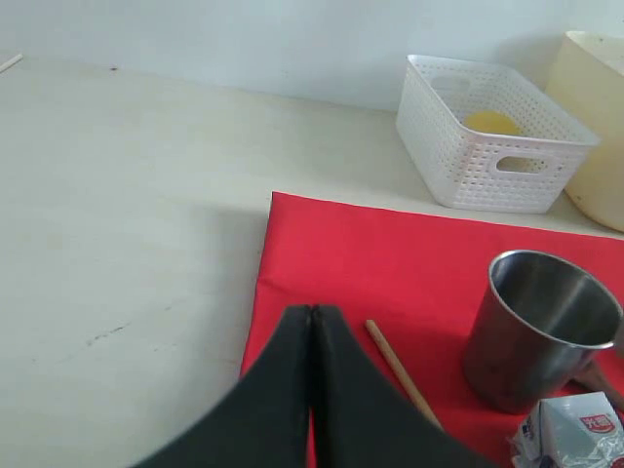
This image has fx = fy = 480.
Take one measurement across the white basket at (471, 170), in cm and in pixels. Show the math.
True size ~ 21.7 cm
Opposite edges: (397, 126), (588, 150)
Size in pixels = sqrt((588 - 397)**2 + (150 - 126)**2) = 193 px
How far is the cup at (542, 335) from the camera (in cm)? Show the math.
True size ~ 9.9 cm
Opposite edges: (520, 412), (564, 260)
Size in pixels = sqrt((564 - 520)**2 + (412 - 260)**2) = 158 px
Depth = focal length * true size / size in pixels = 480 * 9.9 / 158 = 30.1 cm
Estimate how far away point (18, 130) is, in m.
0.496
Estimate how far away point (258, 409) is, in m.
0.072
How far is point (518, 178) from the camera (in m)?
0.472
